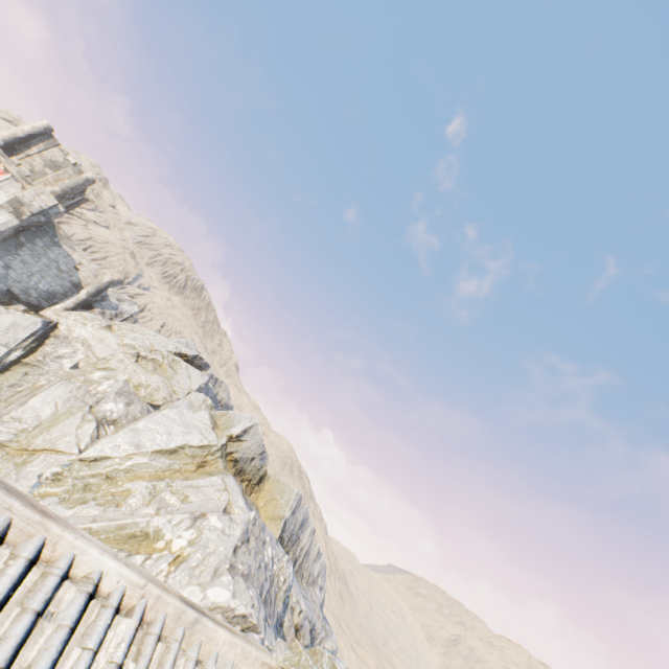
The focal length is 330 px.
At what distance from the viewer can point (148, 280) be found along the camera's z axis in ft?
249

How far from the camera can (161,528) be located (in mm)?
13172

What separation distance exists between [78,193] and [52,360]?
1867 cm

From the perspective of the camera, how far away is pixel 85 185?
31.2m

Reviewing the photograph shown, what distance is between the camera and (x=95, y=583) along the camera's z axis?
1882mm

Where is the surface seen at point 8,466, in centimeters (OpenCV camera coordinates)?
(-1682, 683, 1728)

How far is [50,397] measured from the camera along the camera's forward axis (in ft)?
69.3

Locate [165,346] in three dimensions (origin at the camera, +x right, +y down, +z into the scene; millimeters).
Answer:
(-16166, 1151, 32031)

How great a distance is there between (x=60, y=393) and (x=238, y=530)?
16.0m

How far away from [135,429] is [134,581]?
2210 cm

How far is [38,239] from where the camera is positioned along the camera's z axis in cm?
2755

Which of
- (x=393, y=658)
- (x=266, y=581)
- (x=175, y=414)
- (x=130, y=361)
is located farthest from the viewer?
(x=393, y=658)

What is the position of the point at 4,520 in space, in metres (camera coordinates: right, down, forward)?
(-1.64, 0.92, 1.67)

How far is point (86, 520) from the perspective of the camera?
50.3 ft

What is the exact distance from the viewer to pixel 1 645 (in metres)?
1.49

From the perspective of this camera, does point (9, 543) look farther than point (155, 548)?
No

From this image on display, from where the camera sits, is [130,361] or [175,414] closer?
[175,414]

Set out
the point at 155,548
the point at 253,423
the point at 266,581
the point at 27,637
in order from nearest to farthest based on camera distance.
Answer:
1. the point at 27,637
2. the point at 155,548
3. the point at 266,581
4. the point at 253,423

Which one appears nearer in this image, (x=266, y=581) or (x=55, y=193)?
(x=266, y=581)

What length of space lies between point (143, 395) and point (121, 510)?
35.0ft

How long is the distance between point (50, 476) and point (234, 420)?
10745mm

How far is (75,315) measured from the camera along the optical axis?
91.8 ft

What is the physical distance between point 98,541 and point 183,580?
41.2 feet
